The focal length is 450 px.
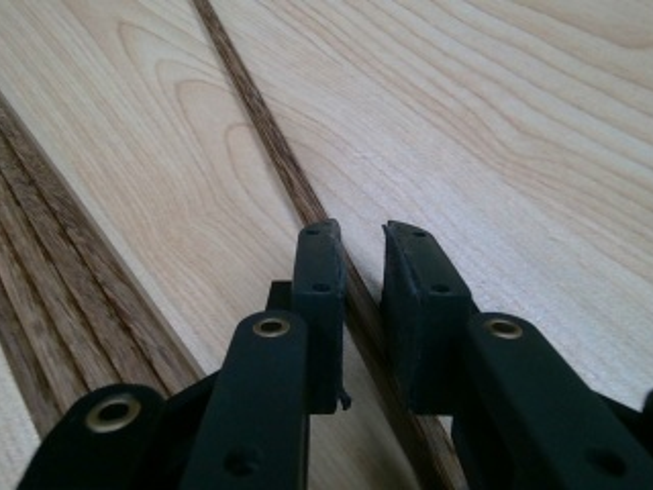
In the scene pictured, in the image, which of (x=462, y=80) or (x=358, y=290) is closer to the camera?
(x=358, y=290)

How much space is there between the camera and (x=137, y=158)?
0.139 metres

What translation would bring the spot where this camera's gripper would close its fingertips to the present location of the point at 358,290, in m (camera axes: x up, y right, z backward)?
(-0.004, -0.002, 0.015)

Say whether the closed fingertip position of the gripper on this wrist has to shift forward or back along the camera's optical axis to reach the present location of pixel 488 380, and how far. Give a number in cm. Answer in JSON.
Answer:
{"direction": "back", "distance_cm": 5.2}

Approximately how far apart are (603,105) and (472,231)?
6.3cm

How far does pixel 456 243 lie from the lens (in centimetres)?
11.7

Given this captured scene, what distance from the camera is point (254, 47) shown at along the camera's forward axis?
160mm

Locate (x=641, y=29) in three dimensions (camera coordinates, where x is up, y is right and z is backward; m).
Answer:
(0.074, 0.108, -0.151)

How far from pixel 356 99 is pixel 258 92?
33 mm

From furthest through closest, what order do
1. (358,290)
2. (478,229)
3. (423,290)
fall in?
(478,229)
(358,290)
(423,290)

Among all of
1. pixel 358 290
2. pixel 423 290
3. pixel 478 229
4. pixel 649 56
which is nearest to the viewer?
pixel 423 290

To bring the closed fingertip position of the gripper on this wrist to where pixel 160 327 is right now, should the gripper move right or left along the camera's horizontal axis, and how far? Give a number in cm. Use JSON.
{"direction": "left", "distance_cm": 5.1}

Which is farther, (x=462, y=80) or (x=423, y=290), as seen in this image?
(x=462, y=80)

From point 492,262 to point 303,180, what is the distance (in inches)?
2.26

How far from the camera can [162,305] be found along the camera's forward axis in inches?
4.53

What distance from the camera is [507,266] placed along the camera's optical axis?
0.113 meters

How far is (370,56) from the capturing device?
15.4cm

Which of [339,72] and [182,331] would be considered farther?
[339,72]

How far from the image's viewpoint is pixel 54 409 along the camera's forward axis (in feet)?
0.340

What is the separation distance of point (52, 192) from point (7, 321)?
0.041 meters

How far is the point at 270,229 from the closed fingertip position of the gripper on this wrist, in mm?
29

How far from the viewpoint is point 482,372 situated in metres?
0.063

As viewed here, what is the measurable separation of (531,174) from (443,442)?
3.14 inches

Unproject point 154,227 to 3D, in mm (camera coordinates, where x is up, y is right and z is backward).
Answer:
(5, -49, -126)

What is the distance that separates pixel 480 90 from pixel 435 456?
0.110 m

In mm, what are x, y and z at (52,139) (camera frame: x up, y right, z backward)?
(35, -91, -146)

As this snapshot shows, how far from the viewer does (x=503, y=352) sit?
0.064m
